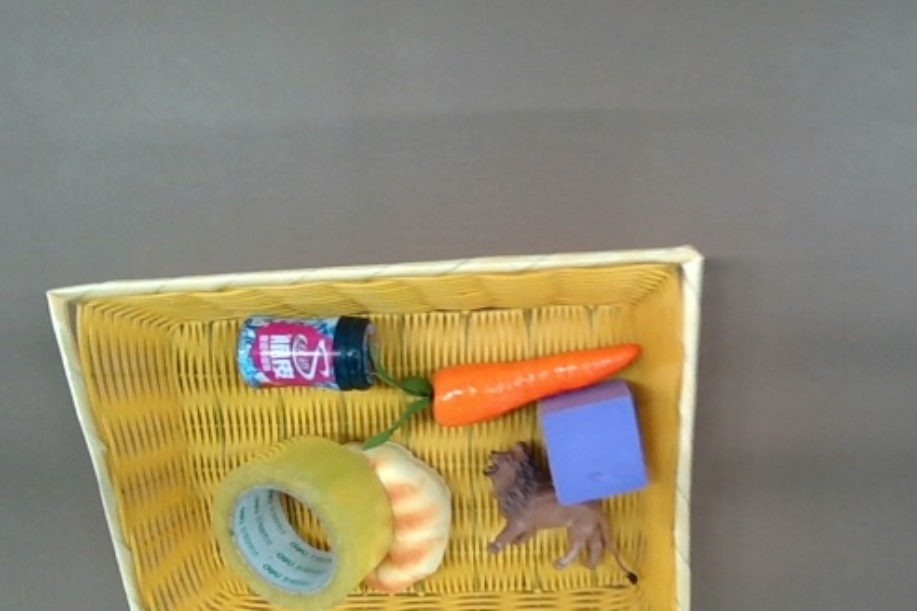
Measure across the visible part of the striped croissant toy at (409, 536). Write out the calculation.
True size ~ 9.7 cm
Opposite edges: (408, 451), (410, 585)
Apparent size = sqrt((410 - 408)**2 + (585 - 451)**2) = 134 px
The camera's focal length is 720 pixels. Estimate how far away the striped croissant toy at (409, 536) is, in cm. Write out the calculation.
Distance from the camera = focal length * true size / apparent size = 720 * 9.7 / 134 = 52.1 cm
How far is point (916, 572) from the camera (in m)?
0.545
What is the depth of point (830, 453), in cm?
51.8
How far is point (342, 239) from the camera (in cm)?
47.6
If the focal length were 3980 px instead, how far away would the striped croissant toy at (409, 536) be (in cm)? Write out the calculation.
Distance from the camera = focal length * true size / apparent size = 3980 * 9.7 / 134 = 288.1 cm
